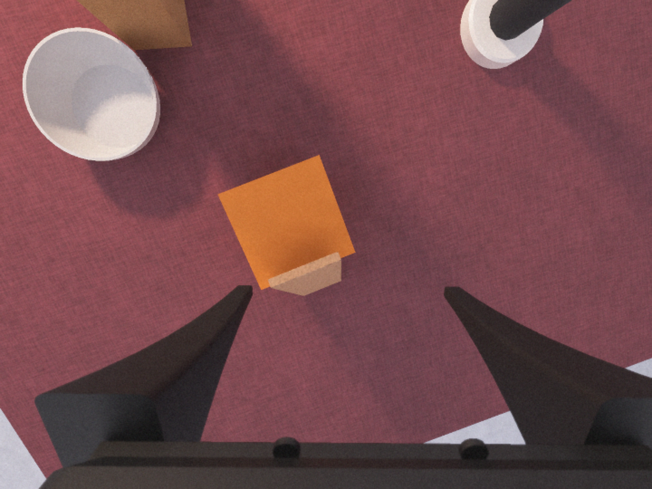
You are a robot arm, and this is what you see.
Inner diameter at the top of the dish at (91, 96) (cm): 11
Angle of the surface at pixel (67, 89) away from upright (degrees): 35
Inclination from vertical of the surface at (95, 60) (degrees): 34
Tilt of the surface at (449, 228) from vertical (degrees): 90
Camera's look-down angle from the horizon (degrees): 78
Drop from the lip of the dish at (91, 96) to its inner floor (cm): 4
